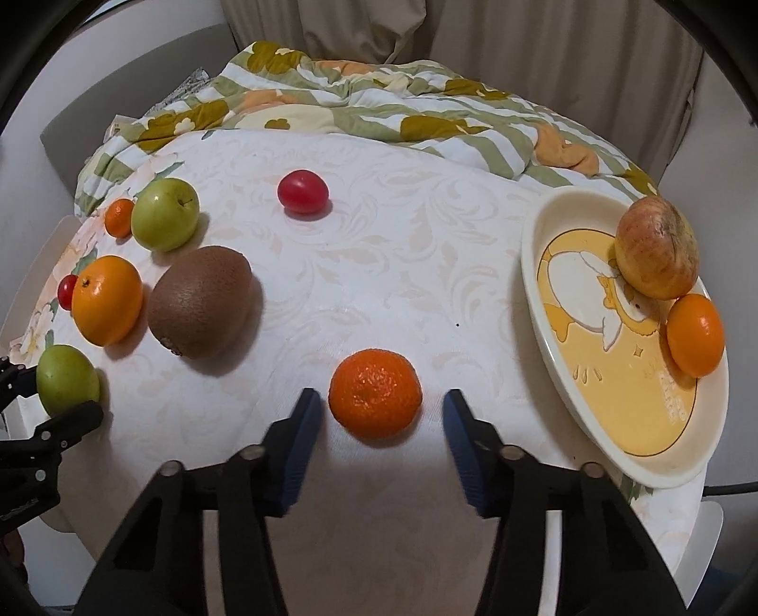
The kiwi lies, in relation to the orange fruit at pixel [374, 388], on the left side of it in the image.
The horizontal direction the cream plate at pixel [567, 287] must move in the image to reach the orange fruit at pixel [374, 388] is left.
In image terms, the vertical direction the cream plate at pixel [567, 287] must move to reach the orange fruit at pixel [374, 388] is down.
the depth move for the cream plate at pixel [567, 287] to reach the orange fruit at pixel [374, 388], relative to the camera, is closer
